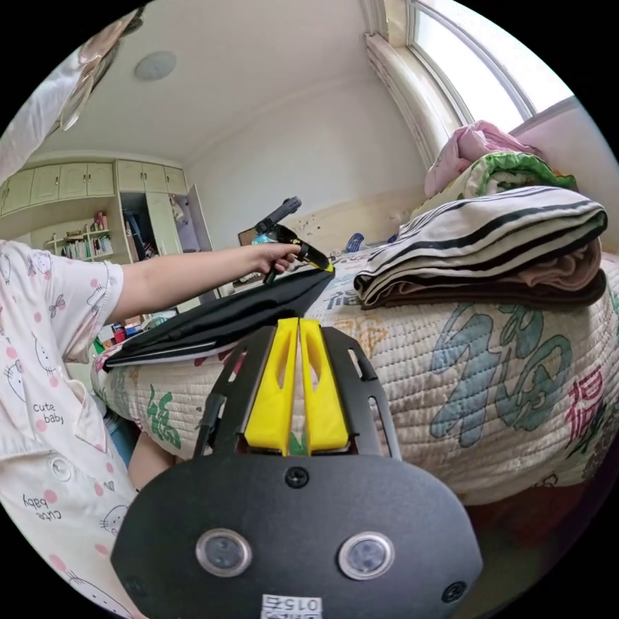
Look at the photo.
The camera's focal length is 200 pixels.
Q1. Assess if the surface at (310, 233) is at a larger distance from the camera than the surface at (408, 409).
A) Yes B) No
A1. A

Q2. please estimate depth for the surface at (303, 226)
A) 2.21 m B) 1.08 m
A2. A

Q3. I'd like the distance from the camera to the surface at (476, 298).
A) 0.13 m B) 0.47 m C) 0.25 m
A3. A

